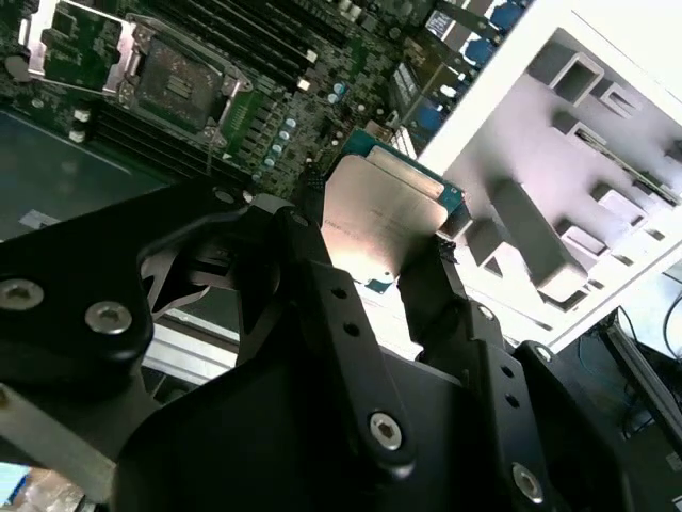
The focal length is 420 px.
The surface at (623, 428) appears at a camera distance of 203.0 cm.
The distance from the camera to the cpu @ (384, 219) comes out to 14.8 cm.
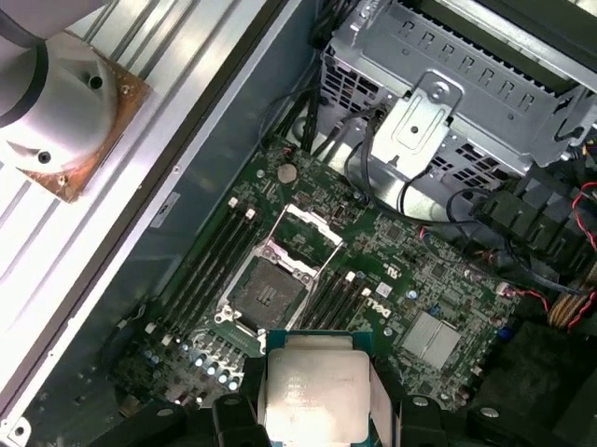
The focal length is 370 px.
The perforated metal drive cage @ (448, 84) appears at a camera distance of 29.8 cm.
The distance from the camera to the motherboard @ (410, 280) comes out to 37.1 cm.
